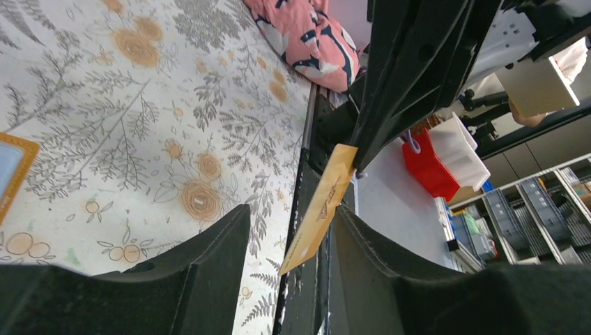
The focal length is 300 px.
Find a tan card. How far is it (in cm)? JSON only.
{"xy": [329, 193], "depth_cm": 17.7}
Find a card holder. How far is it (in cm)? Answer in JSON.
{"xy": [19, 150], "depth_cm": 18.1}
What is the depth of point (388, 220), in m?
0.559
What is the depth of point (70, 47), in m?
0.251
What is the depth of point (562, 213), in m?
3.278
